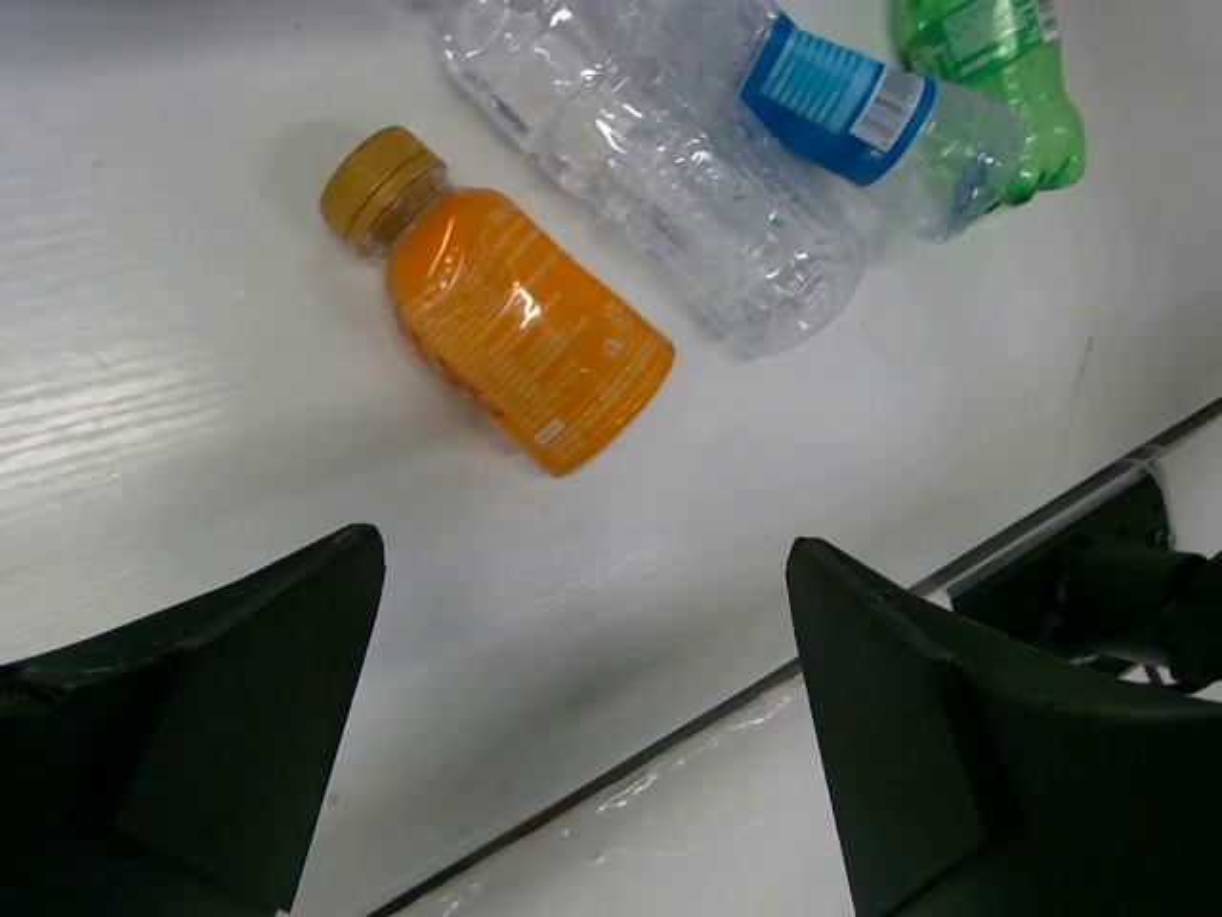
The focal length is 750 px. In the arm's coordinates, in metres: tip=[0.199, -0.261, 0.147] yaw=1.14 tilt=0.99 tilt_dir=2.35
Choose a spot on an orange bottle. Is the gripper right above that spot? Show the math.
Orange bottle: at (506, 316)
Going straight down, the gripper lands at: (418, 518)
Error right in the picture ≈ 0.012 m
Error up in the picture ≈ 0.063 m
Picture right, in the arm's axes = (cos(yaw), sin(yaw)) = (cos(1.14), sin(1.14)) = (0.418, 0.909)
Picture up, in the arm's axes = (-sin(yaw), cos(yaw)) = (-0.909, 0.418)
Move = error right × picture right + error up × picture up = 0.012 × (0.418, 0.909) + 0.063 × (-0.909, 0.418) = (-0.052, 0.037) m
Target = tip + move = (0.199, -0.261) + (-0.052, 0.037) = (0.147, -0.224) m
Distance to move = √((-0.052)² + 0.037²) = 0.064 m
Lined up (within 0.02 m)? 0.064 ≥ 0.02, so no
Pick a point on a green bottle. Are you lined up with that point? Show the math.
Green bottle: at (990, 46)
Going straight down, the gripper lands at: (418, 518)
Error right in the picture ≈ 0.238 m
Error up in the picture ≈ 0.208 m
Picture right, in the arm's axes = (cos(yaw), sin(yaw)) = (cos(1.14), sin(1.14)) = (0.418, 0.909)
Picture up, in the arm's axes = (-sin(yaw), cos(yaw)) = (-0.909, 0.418)
Move = error right × picture right + error up × picture up = 0.238 × (0.418, 0.909) + 0.208 × (-0.909, 0.418) = (-0.090, 0.303) m
Target = tip + move = (0.199, -0.261) + (-0.090, 0.303) = (0.109, 0.042) m
Distance to move = √((-0.090)² + 0.303²) = 0.316 m
Lined up (within 0.02 m)? 0.316 ≥ 0.02, so no
